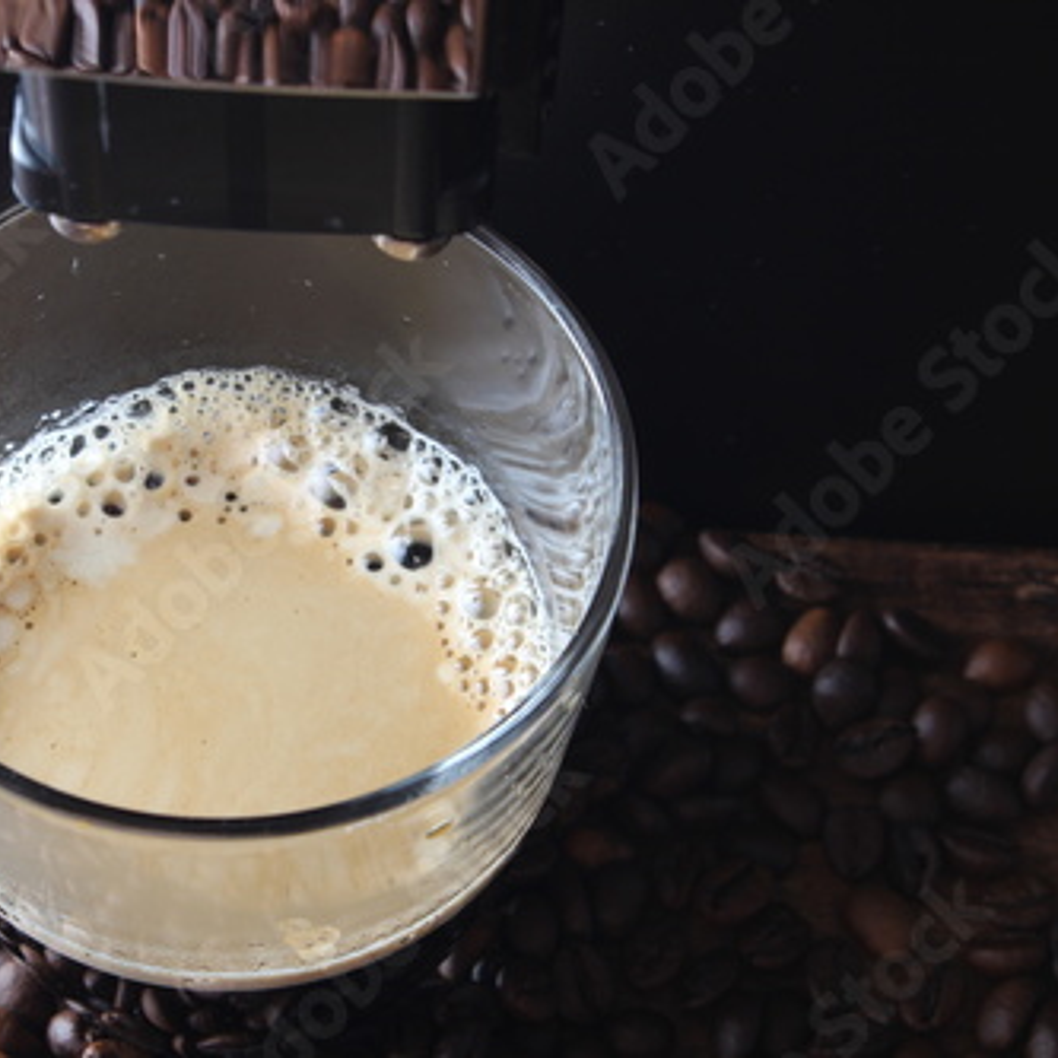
In the depth comparison of the glass rim at (217,824) and the clear glass cup at (135,338), the closer one is the glass rim.
In camera coordinates, the espresso drink at (227,598) has a depth of 34.4 cm.
